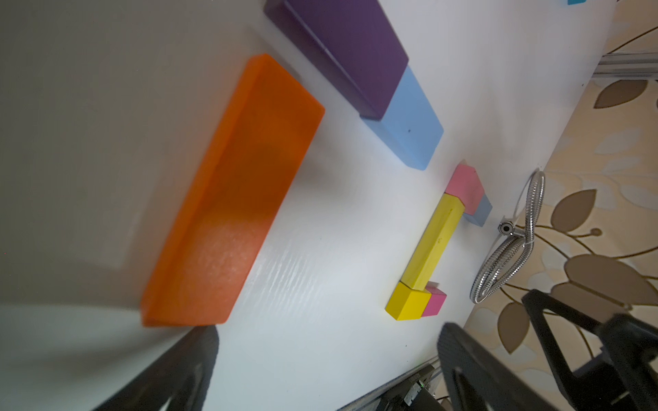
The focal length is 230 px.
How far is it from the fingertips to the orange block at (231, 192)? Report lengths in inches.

~2.6 inches

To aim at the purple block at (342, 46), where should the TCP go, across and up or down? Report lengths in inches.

right 0.2 inches; up 3.9 inches

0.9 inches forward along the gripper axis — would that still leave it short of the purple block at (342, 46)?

yes

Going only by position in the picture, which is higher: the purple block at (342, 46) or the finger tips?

the purple block at (342, 46)

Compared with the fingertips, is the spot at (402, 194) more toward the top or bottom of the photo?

top

